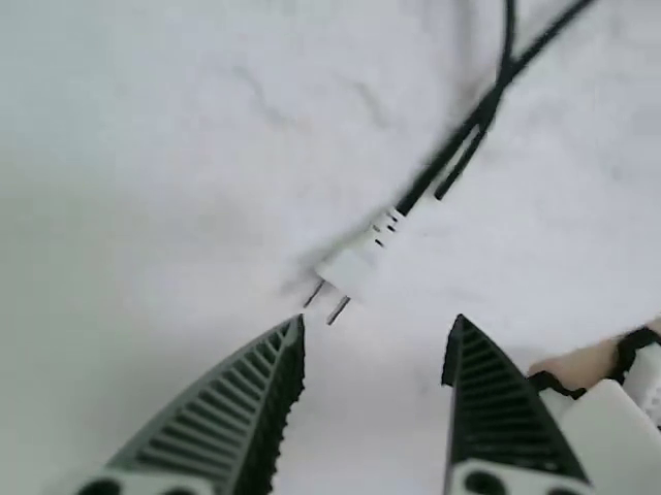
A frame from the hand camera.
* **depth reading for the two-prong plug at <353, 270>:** 8 in
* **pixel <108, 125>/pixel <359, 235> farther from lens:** pixel <359, 235>
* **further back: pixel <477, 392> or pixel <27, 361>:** pixel <27, 361>
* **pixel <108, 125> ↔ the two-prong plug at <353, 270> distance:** 4 in
